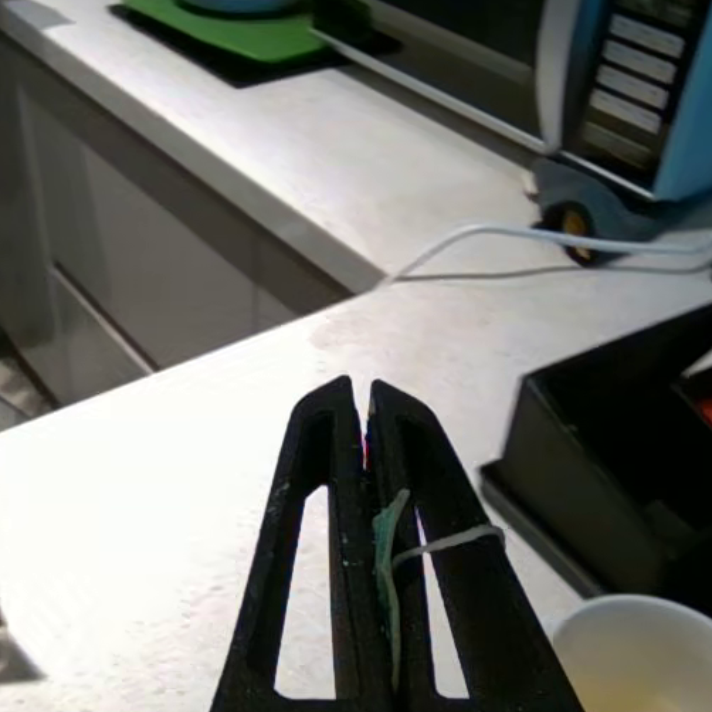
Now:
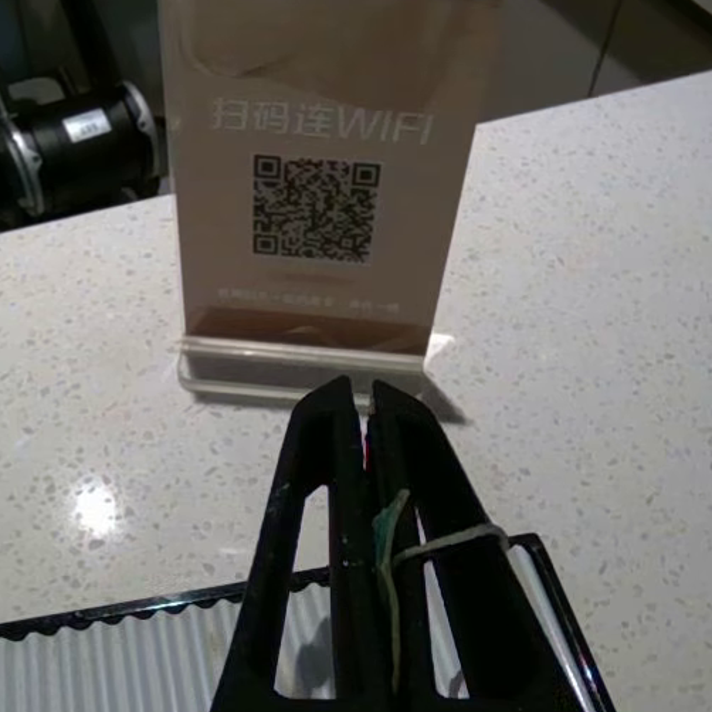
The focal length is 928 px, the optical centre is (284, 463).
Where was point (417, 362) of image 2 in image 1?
[4, 631]
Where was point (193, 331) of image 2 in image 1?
out of view
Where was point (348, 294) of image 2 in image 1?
out of view
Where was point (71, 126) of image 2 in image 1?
out of view
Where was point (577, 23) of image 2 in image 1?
[233, 262]
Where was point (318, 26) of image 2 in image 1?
out of view
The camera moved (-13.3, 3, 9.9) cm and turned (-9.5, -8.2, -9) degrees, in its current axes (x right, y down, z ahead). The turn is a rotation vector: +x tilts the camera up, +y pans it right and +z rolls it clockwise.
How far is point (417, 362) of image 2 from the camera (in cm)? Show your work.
In image 1: (4, 631)
Lens distortion: small
Without the rotation = (4, 631) rotated by (9.5, 8.2, 9) degrees = (136, 439)
Disparity in x = 136 - 417 = -281 px
Pixels from centre = 136 - 284 = -148 px
Depth = (focal length · move right - pixels from centre · move ahead) / disparity = (928 · (-13.3) - (-148) · 9.9) / (-281) = (-12342.4 - (-1465.2)) / (-281) = -10877.2 / (-281) = 38.7 cm
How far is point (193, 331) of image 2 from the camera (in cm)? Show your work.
In image 1: out of view, so can't triangulate
Estimated depth ≈ 38.3 cm
